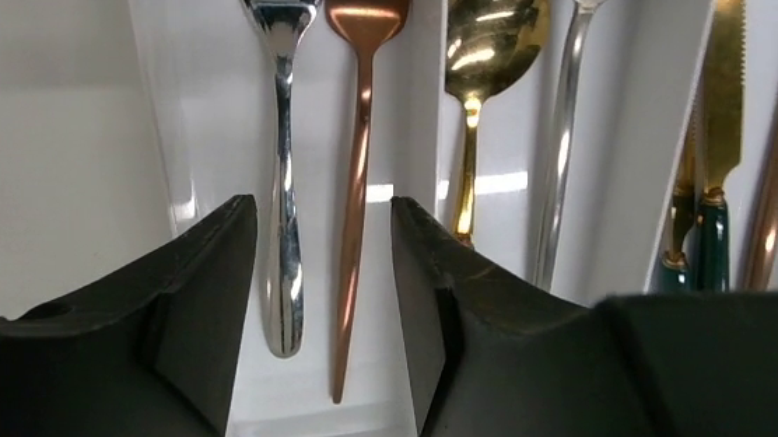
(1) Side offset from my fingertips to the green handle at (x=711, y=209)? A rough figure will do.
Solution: 6 in to the right
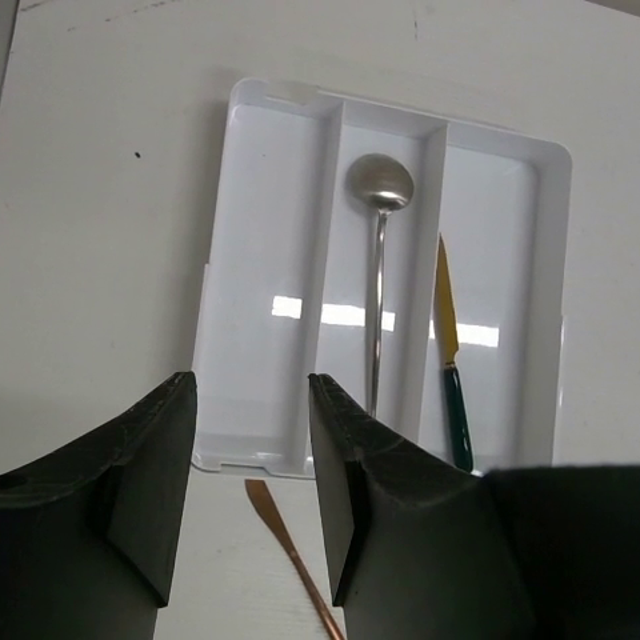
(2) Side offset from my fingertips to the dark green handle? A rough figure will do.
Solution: 6 in to the right
